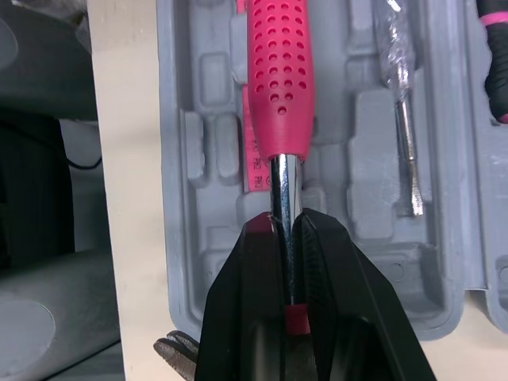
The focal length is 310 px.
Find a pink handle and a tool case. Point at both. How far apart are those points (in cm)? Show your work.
Pink handle: pixel (281, 75), depth ≈ 10.0 cm
Tool case: pixel (436, 255), depth ≈ 13.3 cm
Gap across the image ≈ 9.5 cm
Depth gap = 13.3 - 10.0 = 3.3 cm
Straight-line distance = √(gap across the image² + depth gap²) = √(9.5² + 3.3²) = 10.1 cm
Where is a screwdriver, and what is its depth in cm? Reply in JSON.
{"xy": [395, 48], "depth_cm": 13.5}
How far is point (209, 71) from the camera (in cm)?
15.1
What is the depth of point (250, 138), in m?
0.14
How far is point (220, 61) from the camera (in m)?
0.15
